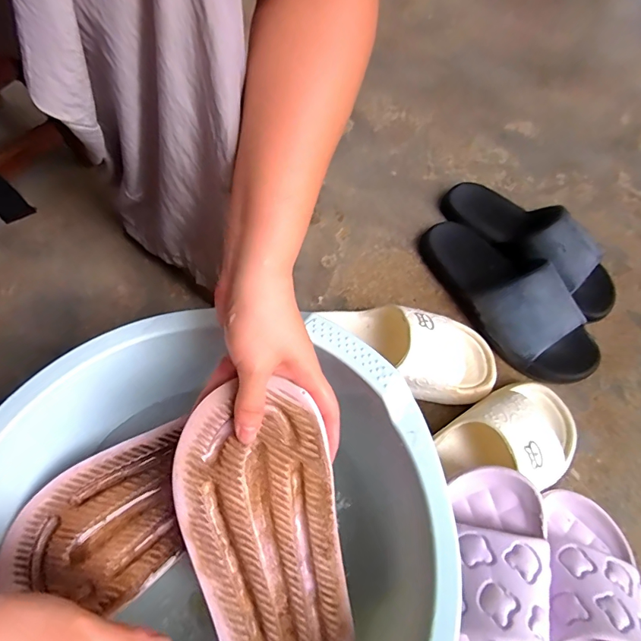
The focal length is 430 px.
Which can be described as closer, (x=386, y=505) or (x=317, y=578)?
(x=317, y=578)

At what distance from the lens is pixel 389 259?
597 millimetres

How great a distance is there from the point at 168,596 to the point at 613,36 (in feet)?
4.293

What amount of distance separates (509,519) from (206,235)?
384mm

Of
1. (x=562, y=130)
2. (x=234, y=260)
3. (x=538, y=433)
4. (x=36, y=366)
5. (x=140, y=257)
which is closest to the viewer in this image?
(x=234, y=260)

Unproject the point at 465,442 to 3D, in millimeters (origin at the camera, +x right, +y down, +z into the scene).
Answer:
(150, 126, 445)

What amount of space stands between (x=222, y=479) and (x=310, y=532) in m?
0.076

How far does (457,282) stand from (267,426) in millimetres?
343

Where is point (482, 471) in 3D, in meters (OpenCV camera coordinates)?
(0.147, 0.136, 0.388)

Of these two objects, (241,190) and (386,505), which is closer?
(241,190)

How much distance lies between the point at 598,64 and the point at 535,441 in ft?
3.025

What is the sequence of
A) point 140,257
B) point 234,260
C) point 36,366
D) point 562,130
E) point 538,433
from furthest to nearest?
point 562,130
point 140,257
point 36,366
point 538,433
point 234,260

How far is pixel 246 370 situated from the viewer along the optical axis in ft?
0.926

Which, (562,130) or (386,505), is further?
(562,130)

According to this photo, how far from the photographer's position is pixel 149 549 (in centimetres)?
34.6

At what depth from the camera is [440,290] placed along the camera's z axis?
577mm

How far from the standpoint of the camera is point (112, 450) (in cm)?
37.1

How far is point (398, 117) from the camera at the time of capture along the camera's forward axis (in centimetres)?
74.8

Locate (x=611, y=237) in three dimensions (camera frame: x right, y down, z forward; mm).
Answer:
(440, -126, 648)

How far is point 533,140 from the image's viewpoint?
75.0cm

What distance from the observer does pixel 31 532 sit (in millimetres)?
330

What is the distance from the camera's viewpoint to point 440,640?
26.8 cm

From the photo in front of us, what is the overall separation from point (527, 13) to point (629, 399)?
3.184 feet
